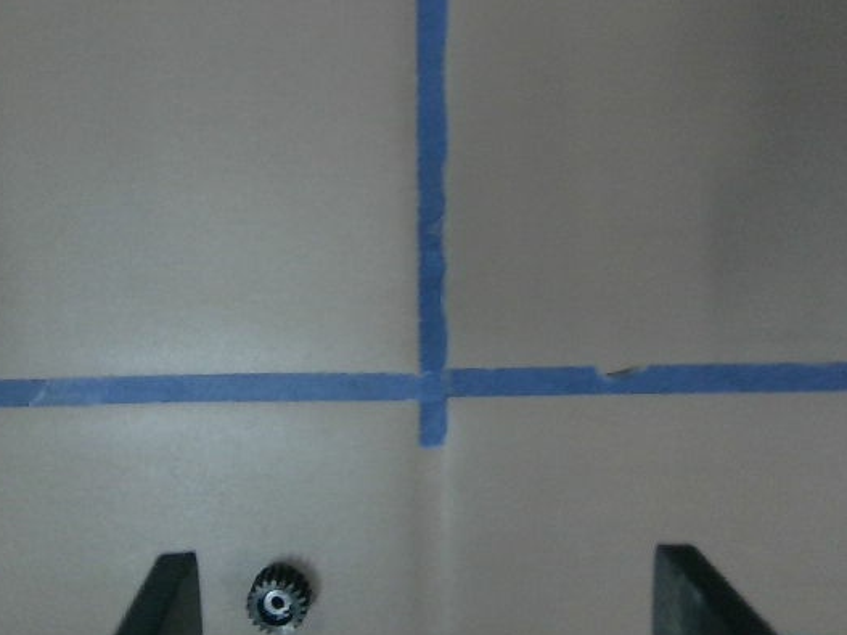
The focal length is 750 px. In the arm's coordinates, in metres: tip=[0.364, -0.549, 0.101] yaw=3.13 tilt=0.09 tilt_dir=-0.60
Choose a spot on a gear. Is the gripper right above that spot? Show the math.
Gear: pixel (278, 600)
Where the gripper would land: (422, 443)
Error right in the picture: about -0.052 m
Error up in the picture: about -0.057 m
Picture right, in the arm's axes = (cos(yaw), sin(yaw)) = (cos(3.13), sin(3.13)) = (-1.000, 0.012)
Picture up, in the arm's axes = (-sin(yaw), cos(yaw)) = (-0.012, -1.000)
Move = error right * picture right + error up * picture up = -0.052 * (-1.000, 0.012) + (-0.057) * (-0.012, -1.000) = (0.053, 0.056) m
Goal = tip + move = (0.364, -0.549) + (0.053, 0.056) = (0.417, -0.493) m
Distance to move = sqrt(0.053^2 + 0.056^2) = 0.077 m
Lined up (within 0.02 m)? 0.077 >= 0.02, so no
